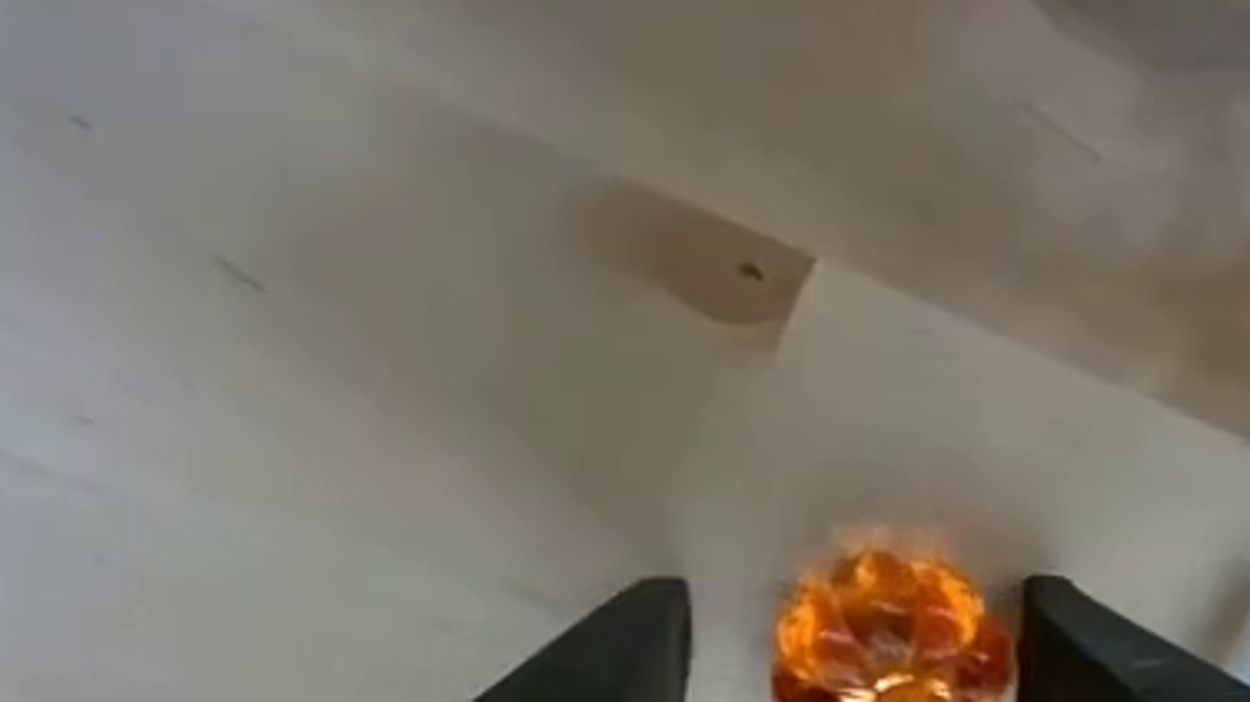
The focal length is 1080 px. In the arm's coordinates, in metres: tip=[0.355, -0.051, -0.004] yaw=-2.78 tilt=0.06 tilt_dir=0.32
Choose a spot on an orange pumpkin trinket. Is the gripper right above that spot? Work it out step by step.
Orange pumpkin trinket: pixel (889, 663)
Spot straight below the gripper: (866, 634)
Gap right in the picture ≈ 0.003 m
Gap up in the picture ≈ -0.001 m
Picture right, in the arm's axes = (cos(yaw), sin(yaw)) = (cos(-2.78), sin(-2.78)) = (-0.935, -0.354)
Picture up, in the arm's axes = (-sin(yaw), cos(yaw)) = (0.354, -0.935)
Move = gap right × picture right + gap up × picture up = 0.003 × (-0.935, -0.354) + (-0.001) × (0.354, -0.935) = (-0.003, 0.000) m
Goal = tip + move = (0.355, -0.051) + (-0.003, 0.000) = (0.352, -0.051) m
Distance to move = √((-0.003)² + 0.000²) = 0.003 m
Lined up (within 0.02 m)? 0.003 < 0.02, so yes
